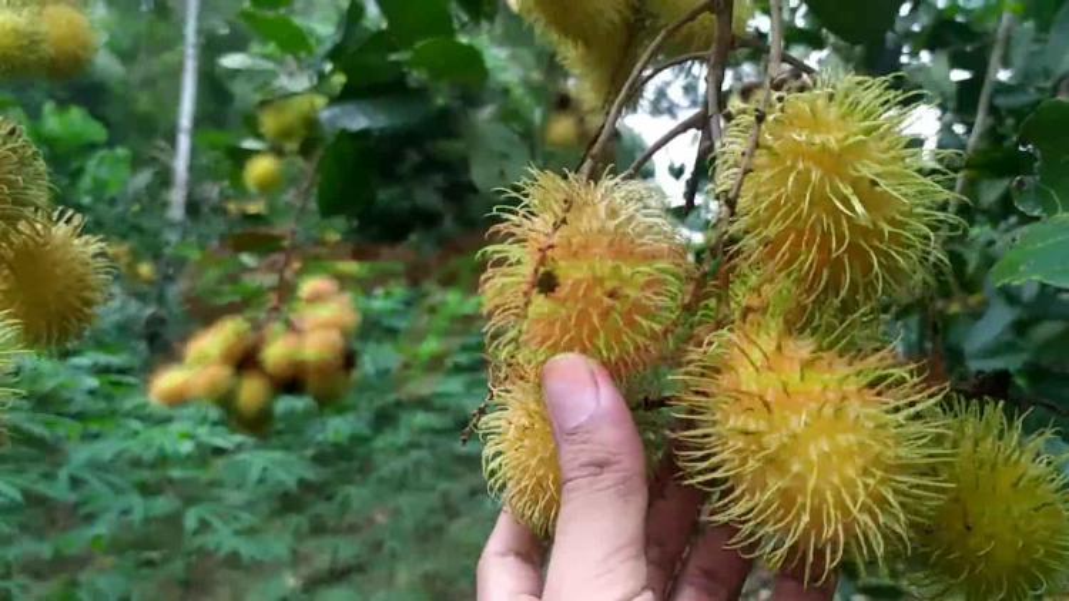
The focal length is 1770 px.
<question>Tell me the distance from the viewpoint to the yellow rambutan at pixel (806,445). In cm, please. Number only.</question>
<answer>39.1</answer>
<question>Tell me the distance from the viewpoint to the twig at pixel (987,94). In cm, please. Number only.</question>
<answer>56.3</answer>
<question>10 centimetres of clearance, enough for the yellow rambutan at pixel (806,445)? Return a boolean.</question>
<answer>true</answer>
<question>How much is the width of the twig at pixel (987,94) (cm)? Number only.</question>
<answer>0.3</answer>
